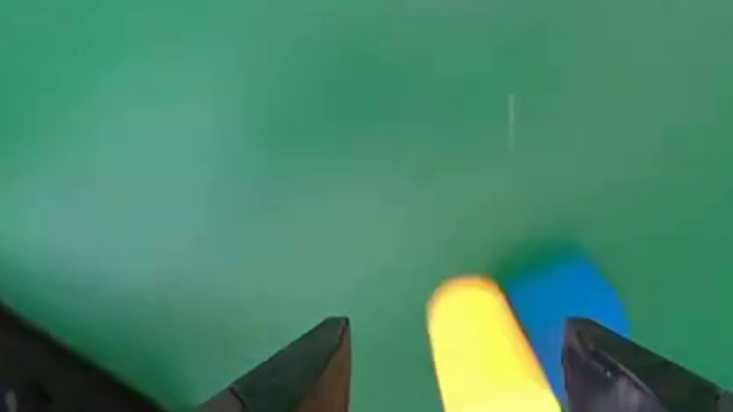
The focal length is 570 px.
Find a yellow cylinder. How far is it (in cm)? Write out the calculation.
Location: (493, 376)
Opposite edges: (440, 391), (538, 367)
Size in pixels = √((538 - 440)² + (391 - 367)²) = 101 px
True size ≈ 2.7 cm
Depth = focal length · true size / size in pixels = 570 · 2.7 / 101 = 15.2 cm
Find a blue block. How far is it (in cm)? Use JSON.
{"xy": [565, 302], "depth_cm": 18.2}
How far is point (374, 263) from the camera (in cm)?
19.6
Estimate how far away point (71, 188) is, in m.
0.178
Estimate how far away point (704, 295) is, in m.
0.211
